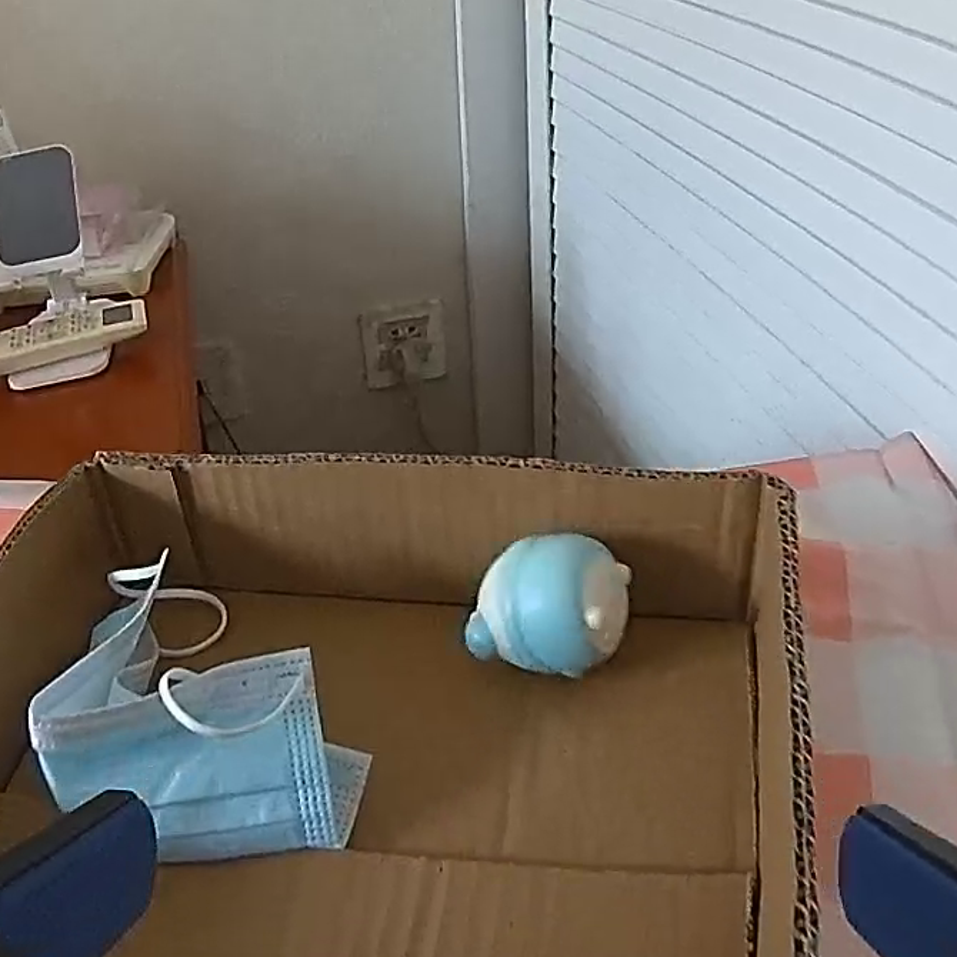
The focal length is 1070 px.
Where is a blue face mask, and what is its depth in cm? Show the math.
Pixel: (223, 752)
Edge pixels: (76, 664), (350, 829)
Apparent size = sqrt((350 - 76)^2 + (829 - 664)^2) = 320 px
Real size: about 9.4 cm
Depth = focal length * real size / apparent size = 1070 * 9.4 / 320 = 31.4 cm
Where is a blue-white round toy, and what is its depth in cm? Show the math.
Pixel: (556, 596)
Edge pixels: (482, 584), (628, 621)
Apparent size = sqrt((628 - 482)^2 + (621 - 584)^2) = 151 px
Real size: about 4.9 cm
Depth = focal length * real size / apparent size = 1070 * 4.9 / 151 = 34.7 cm
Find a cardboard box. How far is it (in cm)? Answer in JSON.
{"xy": [573, 887], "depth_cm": 29.2}
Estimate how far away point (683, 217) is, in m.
0.686
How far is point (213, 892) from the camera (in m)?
0.291
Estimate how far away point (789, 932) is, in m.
0.213
